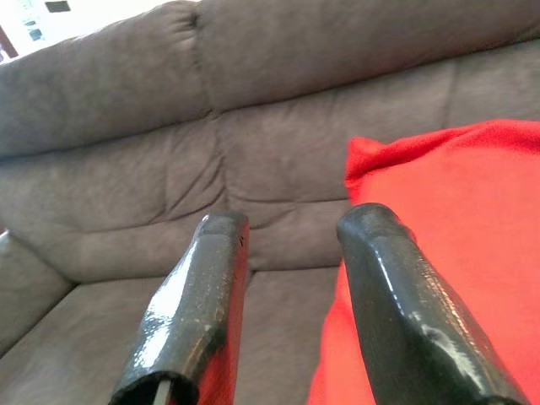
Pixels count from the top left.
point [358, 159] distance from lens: 0.52 meters
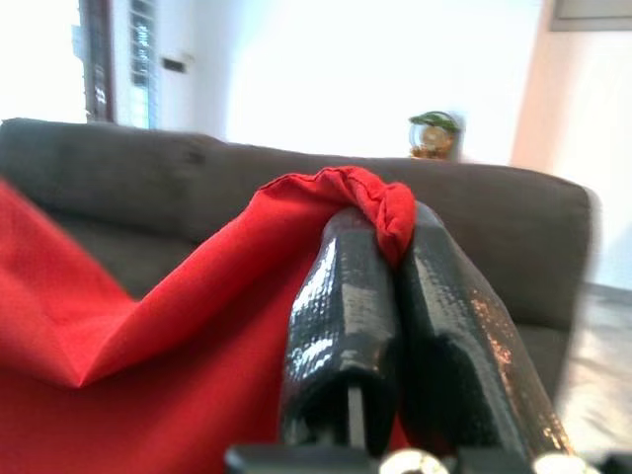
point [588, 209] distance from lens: 0.59 meters
